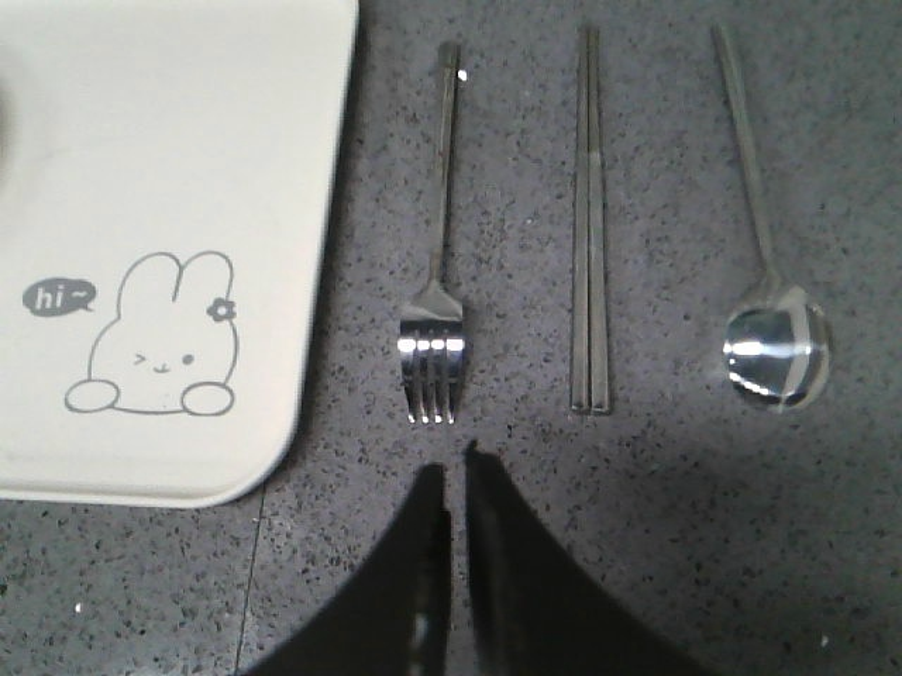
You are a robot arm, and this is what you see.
A puck slides from the spoon at [778, 330] horizontally toward the right border of the image. Will it go over the image's central vertical line? -> no
To push the white plate at [171, 127] off the farther of the photo's left and right edges, which side of it do I poke, left or right? -> left
